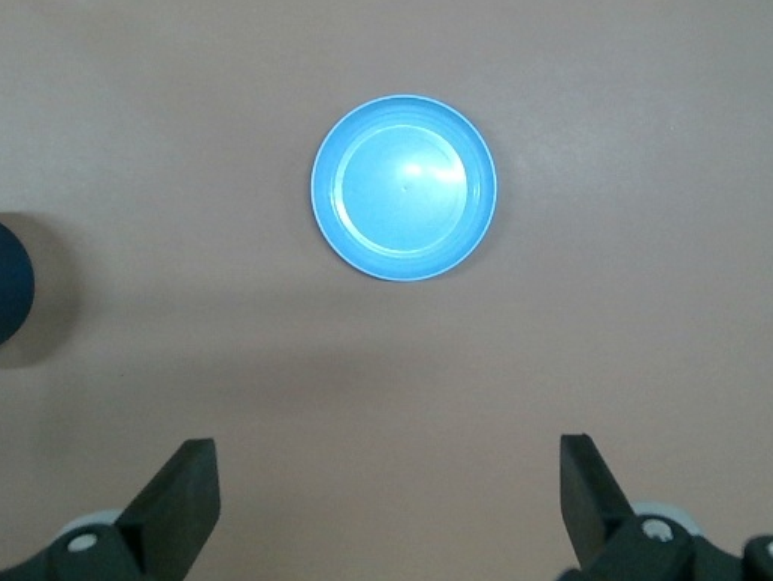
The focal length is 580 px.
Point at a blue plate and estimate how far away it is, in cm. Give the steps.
Position in the image: (402, 179)
Opposite edges: (403, 95), (403, 280)
Size in pixels = 280 - 95 = 185 px
Actual size ≈ 19.8 cm
Distance from the camera = focal length * actual size / size in pixels = 580 * 19.8 / 185 = 62.1 cm
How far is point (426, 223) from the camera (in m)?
0.636
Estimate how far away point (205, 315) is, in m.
0.649
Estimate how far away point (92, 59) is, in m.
0.634
